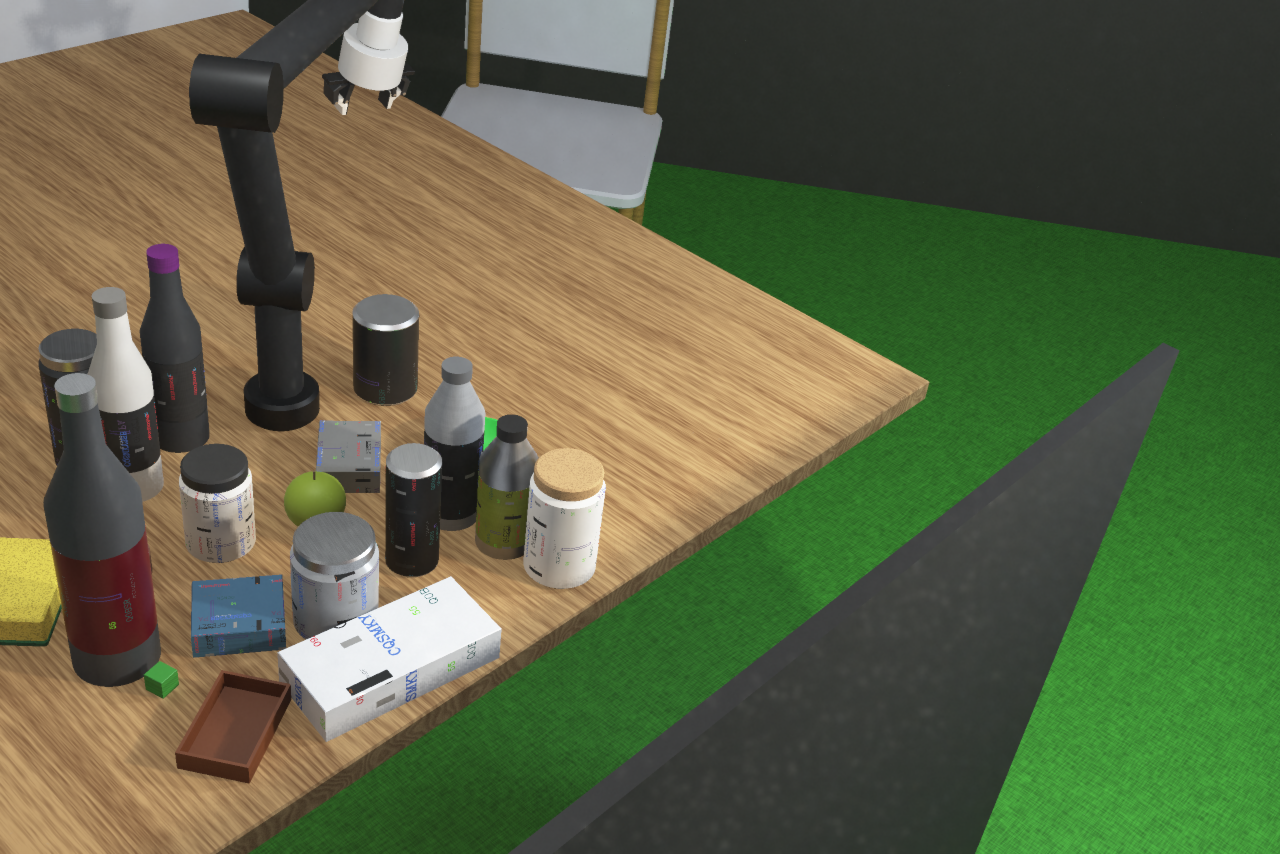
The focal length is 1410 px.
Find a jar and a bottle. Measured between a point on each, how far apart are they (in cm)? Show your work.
Jar: at (333, 572), depth ~ 125.4 cm
Bottle: at (99, 548), depth ~ 115.2 cm
Difference in the image plane ~ 17.2 cm
Depth difference = 125.4 - 115.2 = 10.2 cm
Total distance = sqrt(difference in the image plane**2 + depth difference**2) = sqrt(17.2**2 + 10.2**2) = 20.0 cm
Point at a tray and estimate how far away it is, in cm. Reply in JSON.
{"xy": [234, 727], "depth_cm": 122.1}
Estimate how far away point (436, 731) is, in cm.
215.8
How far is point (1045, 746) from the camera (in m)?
2.273
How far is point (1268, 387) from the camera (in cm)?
324.2
